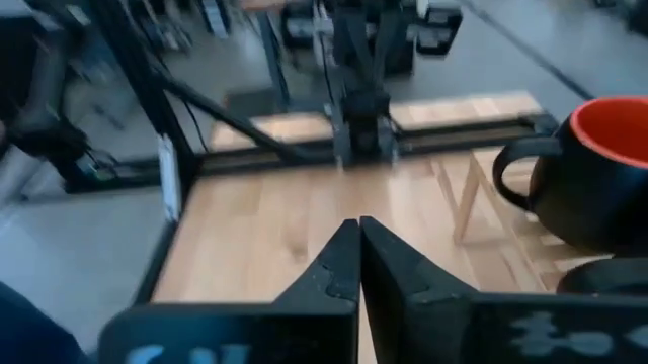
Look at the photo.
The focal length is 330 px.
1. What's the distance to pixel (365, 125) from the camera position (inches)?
23.8 inches.
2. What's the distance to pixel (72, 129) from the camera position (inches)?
25.1 inches.
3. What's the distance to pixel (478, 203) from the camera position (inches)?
21.6 inches.
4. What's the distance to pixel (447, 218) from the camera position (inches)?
21.0 inches.
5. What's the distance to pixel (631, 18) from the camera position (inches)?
104.5 inches.
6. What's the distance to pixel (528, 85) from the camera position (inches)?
88.0 inches.
